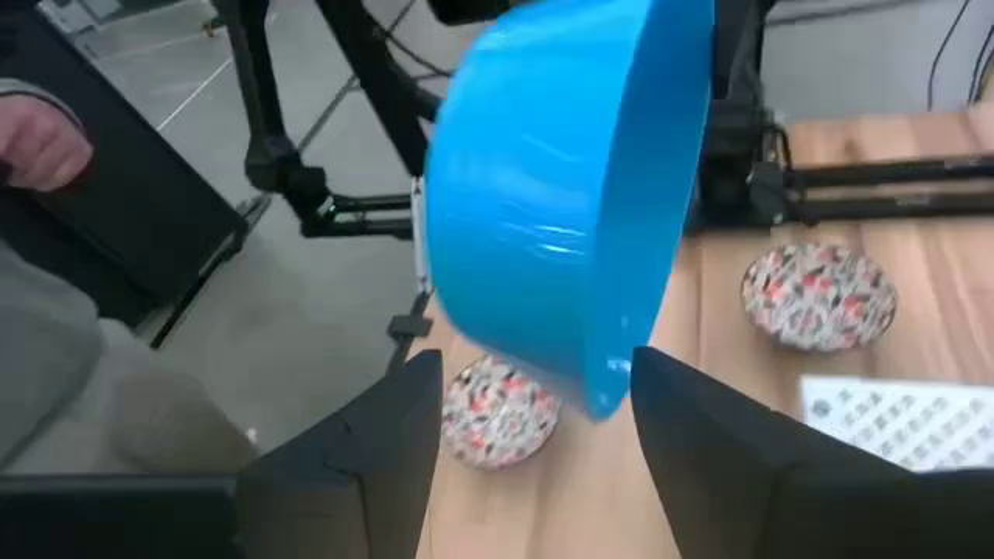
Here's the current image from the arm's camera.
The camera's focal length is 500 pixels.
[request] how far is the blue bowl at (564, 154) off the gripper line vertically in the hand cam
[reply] up 4.6 cm
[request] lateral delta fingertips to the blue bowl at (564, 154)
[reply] right 0.2 cm
